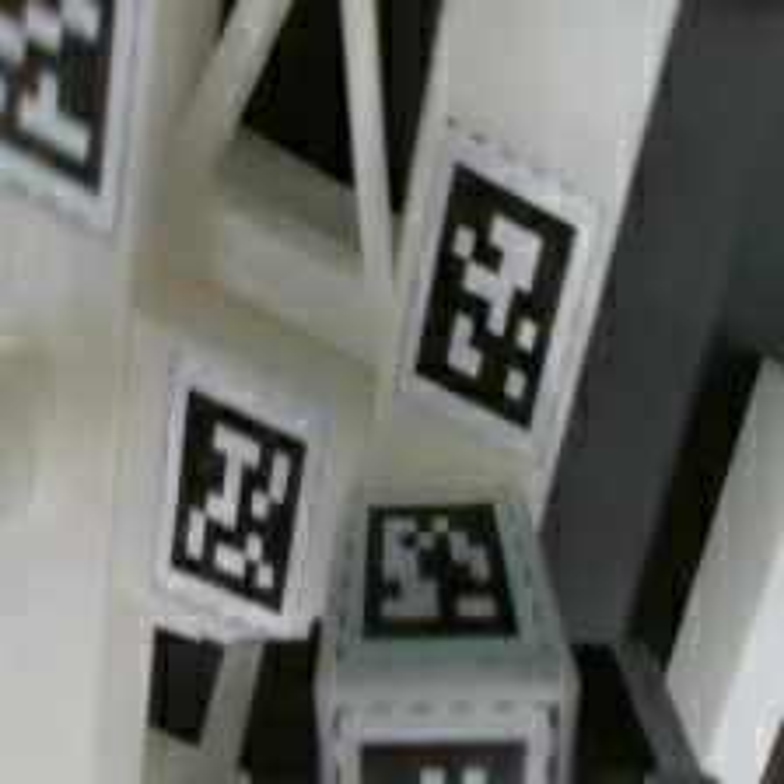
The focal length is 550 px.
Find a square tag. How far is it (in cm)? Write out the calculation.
Pixel: (505, 253)
Edges: (422, 276), (575, 312)
Size in the image = sqrt((575 - 422)^2 + (312 - 276)^2) = 157 px
Actual size ≈ 2.5 cm
Depth = focal length * actual size / size in the image = 550 * 2.5 / 157 = 8.8 cm
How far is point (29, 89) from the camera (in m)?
0.091
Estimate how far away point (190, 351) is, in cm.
9.9
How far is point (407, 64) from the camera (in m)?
0.172
